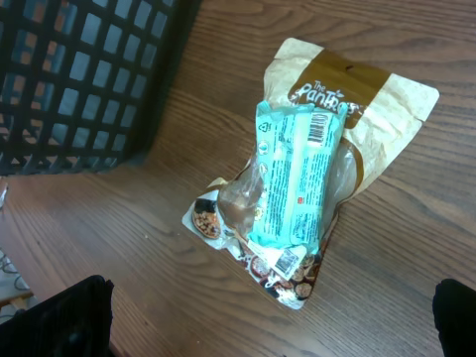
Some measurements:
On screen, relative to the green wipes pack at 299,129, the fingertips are lower.
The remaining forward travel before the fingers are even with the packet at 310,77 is 22.7 cm.
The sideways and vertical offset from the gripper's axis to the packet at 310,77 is 2.5 cm to the right and 3.3 cm up.
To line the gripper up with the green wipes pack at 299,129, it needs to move 1.4 cm to the right.
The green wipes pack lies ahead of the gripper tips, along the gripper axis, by 18.2 cm.
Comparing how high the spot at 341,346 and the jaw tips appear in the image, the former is lower.
